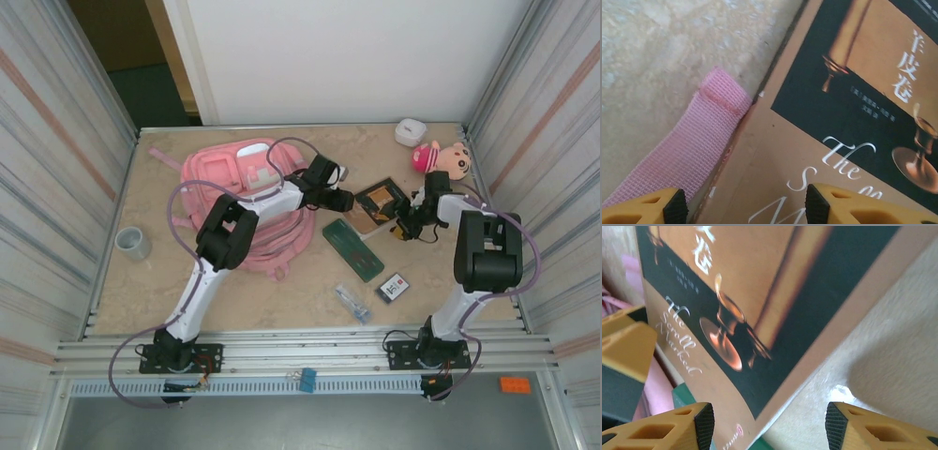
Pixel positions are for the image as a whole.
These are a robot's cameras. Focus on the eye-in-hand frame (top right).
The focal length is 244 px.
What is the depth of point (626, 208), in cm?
7.4
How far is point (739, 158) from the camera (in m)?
0.10
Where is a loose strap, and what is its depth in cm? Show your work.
Location: (700, 139)
Opposite edges: (663, 140), (707, 177)
Apparent span = √((707 − 663)² + (177 − 140)²) = 57 px
Actual span ≈ 2.4 cm
Distance from the camera = focal length × actual span / apparent span = 244 × 2.4 / 57 = 10.3 cm
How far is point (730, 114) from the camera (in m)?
0.11
